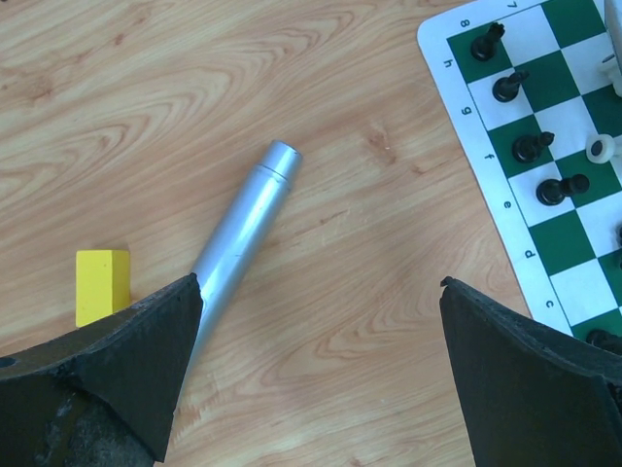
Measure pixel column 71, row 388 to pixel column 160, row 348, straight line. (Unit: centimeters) About 4.0 centimeters apart.
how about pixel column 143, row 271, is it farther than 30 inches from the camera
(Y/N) N
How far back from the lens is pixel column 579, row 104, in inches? I'd say 11.6 inches.
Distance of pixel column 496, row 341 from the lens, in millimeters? Looks like 102 millimeters.
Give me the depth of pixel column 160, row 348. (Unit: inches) It's 4.4 inches away.
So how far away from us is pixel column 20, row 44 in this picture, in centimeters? Roughly 31.9 centimeters from the viewpoint.
